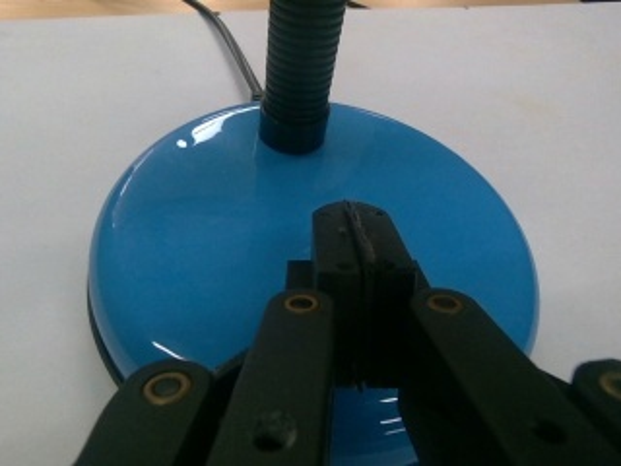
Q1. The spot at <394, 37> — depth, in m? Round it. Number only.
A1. 0.28

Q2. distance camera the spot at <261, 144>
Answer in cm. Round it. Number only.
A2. 15

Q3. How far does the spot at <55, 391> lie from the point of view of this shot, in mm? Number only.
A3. 110

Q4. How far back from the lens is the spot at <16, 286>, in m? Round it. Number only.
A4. 0.13

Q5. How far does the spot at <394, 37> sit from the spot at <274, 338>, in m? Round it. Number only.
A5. 0.27

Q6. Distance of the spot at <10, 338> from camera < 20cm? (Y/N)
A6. Y

